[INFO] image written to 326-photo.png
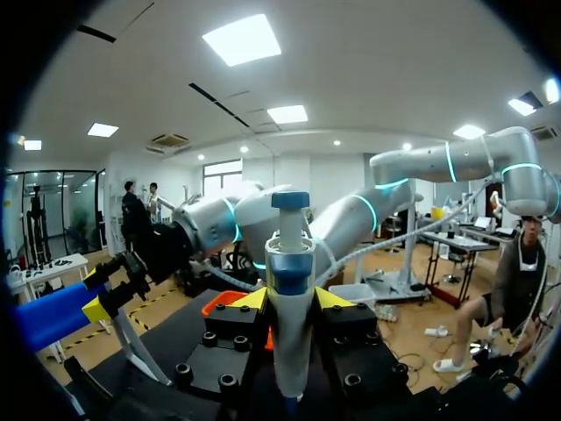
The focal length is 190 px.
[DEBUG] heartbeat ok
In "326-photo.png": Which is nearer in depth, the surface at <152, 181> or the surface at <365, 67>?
the surface at <365, 67>

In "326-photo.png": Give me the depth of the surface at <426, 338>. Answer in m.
1.04 meters

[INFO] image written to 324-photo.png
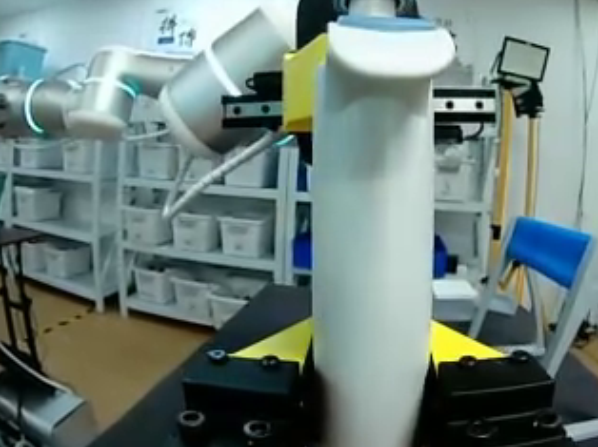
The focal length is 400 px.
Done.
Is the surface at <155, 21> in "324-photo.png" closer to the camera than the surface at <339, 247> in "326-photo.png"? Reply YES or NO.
NO

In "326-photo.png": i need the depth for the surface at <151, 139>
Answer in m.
2.84 meters

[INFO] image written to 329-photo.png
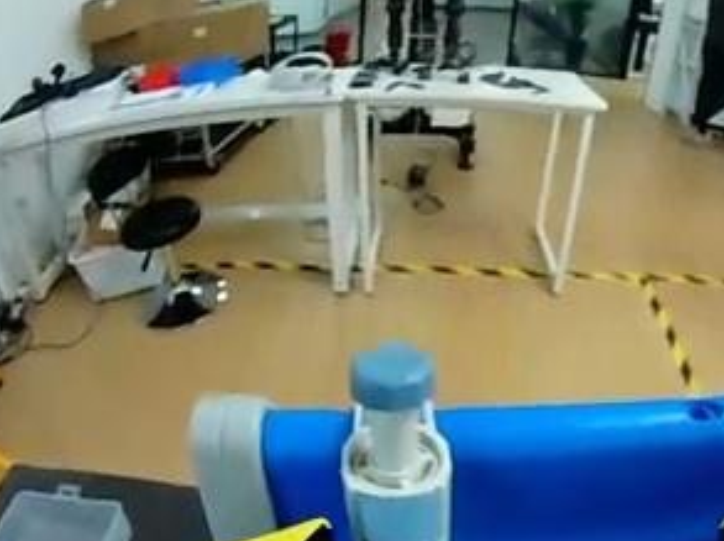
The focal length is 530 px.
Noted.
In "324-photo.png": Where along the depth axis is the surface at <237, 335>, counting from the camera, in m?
0.77 meters

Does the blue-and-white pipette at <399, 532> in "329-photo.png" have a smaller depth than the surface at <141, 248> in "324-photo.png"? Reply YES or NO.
YES

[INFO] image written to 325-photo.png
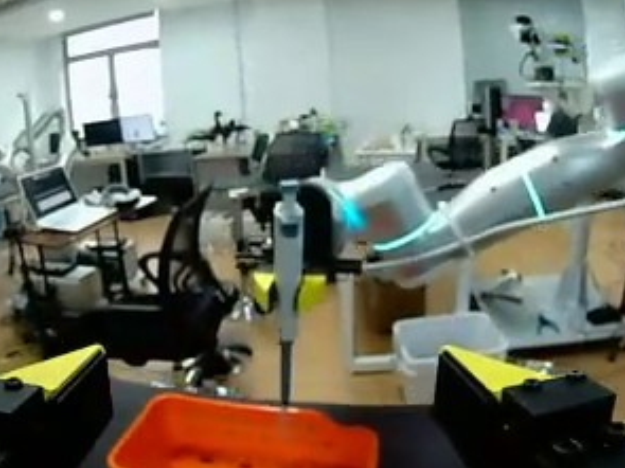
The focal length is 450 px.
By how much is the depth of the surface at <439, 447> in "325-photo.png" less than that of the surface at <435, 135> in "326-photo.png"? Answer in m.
2.28 meters

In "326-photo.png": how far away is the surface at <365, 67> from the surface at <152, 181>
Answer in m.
5.29 meters

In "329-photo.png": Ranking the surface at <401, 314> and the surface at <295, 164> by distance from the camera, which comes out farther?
the surface at <295, 164>

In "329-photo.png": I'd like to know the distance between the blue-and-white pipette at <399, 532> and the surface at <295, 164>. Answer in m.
3.07 meters

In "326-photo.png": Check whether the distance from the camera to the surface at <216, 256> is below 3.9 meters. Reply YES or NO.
YES

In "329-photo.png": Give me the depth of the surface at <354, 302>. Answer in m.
1.92 meters

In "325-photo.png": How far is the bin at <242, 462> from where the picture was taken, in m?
0.55 meters

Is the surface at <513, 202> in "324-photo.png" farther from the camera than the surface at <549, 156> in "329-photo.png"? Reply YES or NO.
YES

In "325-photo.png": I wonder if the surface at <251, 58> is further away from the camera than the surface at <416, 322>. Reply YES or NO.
YES

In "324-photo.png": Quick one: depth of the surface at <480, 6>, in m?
2.37 meters

